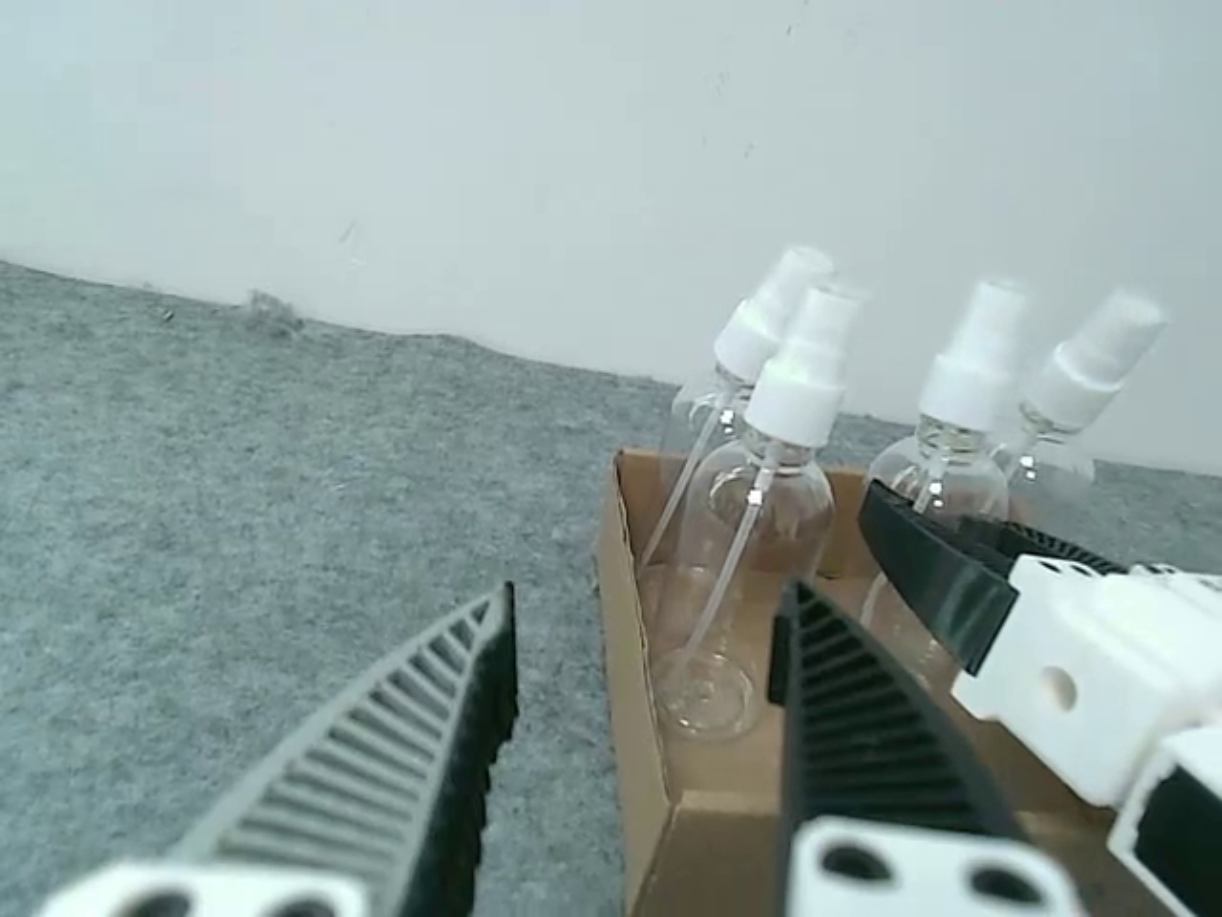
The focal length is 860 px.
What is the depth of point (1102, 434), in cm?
48.6
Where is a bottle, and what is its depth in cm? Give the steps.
Pixel: (757, 501)
Opposite edges: (687, 485), (828, 534)
Span in pixels = √((828 - 687)² + (534 - 485)²) = 149 px
Physical span ≈ 4.2 cm
Distance = focal length × physical span / span in pixels = 860 × 4.2 / 149 = 24.2 cm
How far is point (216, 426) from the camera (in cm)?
38.0
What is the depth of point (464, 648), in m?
0.111
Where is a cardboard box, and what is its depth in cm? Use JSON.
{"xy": [697, 801], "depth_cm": 19.5}
